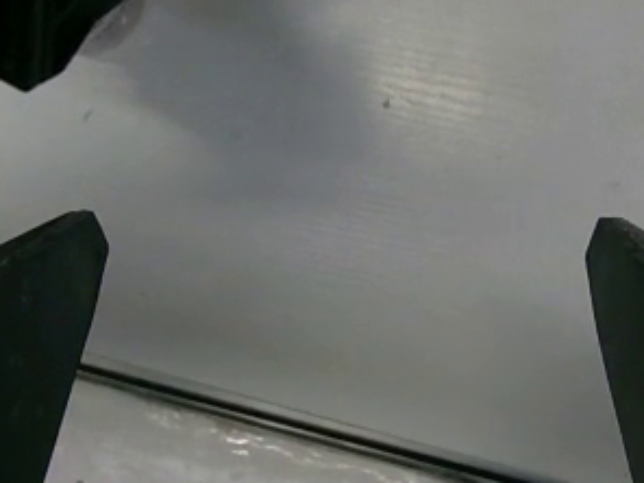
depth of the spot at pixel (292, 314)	38.0 cm
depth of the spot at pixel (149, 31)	39.5 cm
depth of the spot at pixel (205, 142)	38.9 cm
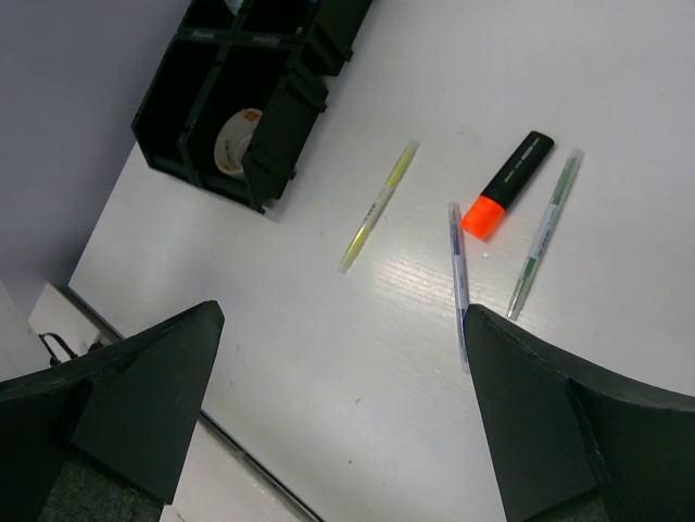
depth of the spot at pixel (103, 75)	67.5 cm
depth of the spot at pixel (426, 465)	35.4 cm
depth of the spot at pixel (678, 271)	30.4 cm
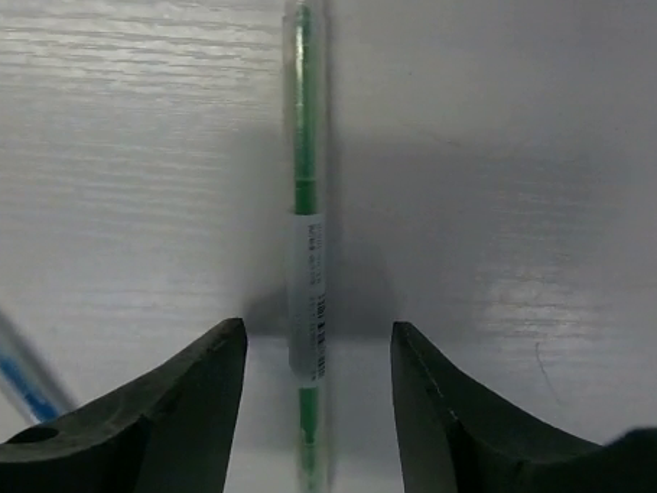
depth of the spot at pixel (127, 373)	16.0 cm
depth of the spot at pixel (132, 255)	14.7 cm
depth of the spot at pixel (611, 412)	15.8 cm
